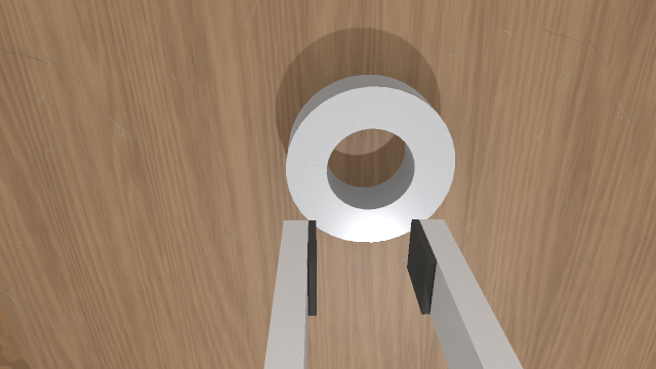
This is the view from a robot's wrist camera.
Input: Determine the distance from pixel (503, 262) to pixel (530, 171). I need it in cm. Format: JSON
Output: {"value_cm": 4.6}
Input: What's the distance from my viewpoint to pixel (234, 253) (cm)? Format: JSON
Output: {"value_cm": 19.7}
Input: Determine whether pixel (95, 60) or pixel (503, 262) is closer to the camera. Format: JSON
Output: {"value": "pixel (95, 60)"}
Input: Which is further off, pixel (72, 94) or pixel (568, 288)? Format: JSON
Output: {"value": "pixel (568, 288)"}
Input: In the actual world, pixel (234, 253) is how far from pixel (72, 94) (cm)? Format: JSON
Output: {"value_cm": 8.9}
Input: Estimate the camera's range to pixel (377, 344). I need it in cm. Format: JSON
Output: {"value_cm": 22.4}
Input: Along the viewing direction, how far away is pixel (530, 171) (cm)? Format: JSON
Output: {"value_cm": 18.4}
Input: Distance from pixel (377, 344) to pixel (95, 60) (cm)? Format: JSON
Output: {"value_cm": 17.8}
